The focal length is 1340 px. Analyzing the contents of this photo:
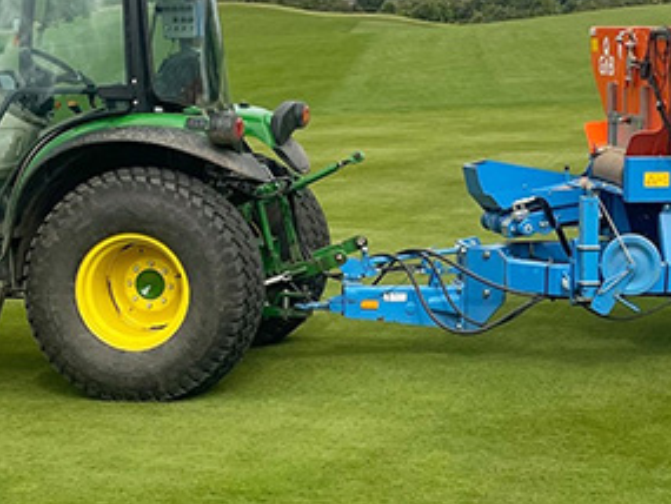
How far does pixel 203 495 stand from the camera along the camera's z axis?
5.08m

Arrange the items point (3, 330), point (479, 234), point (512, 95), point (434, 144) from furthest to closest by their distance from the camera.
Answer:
1. point (512, 95)
2. point (434, 144)
3. point (479, 234)
4. point (3, 330)

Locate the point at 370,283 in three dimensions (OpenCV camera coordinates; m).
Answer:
(0.18, 0.16, 6.97)

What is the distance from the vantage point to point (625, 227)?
6991 millimetres

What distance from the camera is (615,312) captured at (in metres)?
8.15

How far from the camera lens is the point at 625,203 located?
6.97 meters

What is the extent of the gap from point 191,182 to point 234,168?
206 millimetres

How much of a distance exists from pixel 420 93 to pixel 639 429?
2079 cm

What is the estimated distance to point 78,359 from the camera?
6.42 meters

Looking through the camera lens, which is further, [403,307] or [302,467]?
[403,307]

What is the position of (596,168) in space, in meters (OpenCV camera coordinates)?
(1.44, -0.45, 7.31)

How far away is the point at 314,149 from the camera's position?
18.2m

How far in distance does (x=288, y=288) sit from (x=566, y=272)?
57.1 inches

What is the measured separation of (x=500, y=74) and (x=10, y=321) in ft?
67.3

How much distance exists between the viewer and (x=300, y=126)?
7395 mm

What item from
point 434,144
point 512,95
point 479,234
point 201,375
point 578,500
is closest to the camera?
point 578,500

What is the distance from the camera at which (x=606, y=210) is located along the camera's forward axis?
22.5ft

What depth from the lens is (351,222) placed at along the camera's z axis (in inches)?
464

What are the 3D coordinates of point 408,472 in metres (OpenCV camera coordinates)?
(0.29, 0.84, 5.25)

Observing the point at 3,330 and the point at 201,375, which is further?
the point at 3,330

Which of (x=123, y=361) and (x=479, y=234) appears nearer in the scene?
(x=123, y=361)

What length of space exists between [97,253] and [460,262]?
177 cm

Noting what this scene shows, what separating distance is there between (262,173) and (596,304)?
5.81 feet
